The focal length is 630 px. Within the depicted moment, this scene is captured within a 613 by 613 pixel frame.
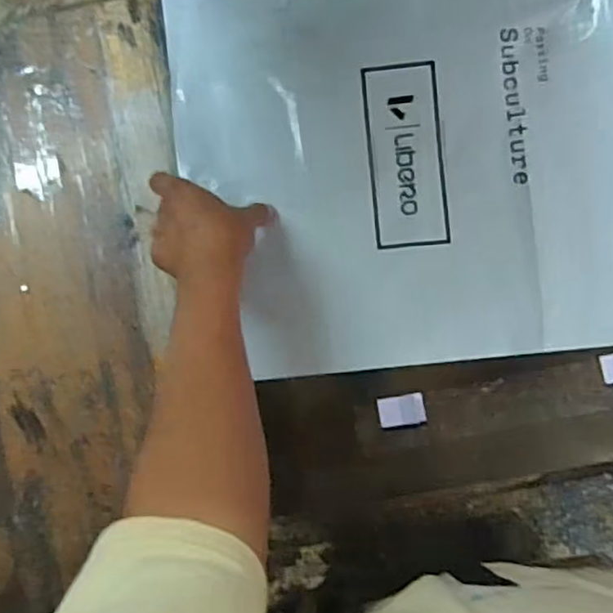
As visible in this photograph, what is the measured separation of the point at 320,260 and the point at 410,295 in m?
0.095

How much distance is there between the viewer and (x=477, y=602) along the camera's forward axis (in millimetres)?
370

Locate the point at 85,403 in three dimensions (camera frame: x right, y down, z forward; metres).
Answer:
(-0.222, 0.098, 0.626)

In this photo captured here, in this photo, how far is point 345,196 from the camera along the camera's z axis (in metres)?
0.630

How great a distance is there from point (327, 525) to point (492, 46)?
0.496 meters

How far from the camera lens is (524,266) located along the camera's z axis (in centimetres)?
61.0

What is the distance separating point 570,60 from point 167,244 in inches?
16.84

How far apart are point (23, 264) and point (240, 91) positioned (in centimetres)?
28.3

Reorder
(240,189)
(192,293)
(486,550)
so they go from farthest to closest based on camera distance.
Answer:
(240,189), (486,550), (192,293)

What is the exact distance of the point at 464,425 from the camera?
0.597 meters

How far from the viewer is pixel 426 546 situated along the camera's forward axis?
23.25 inches

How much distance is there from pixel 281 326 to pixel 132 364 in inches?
6.13

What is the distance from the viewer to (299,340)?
610mm

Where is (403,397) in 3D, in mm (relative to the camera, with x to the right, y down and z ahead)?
(94, 89, 605)

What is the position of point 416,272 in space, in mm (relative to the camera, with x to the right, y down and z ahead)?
(108, -32, 621)

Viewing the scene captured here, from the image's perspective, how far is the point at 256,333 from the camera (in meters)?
0.609

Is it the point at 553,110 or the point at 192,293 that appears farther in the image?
the point at 553,110

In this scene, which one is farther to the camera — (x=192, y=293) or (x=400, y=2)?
(x=400, y=2)

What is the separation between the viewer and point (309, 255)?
0.626 meters

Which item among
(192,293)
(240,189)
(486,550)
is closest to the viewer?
(192,293)

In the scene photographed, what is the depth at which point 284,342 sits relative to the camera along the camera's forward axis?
0.609 meters

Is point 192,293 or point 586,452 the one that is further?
point 586,452

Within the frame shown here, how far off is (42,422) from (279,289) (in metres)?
0.274
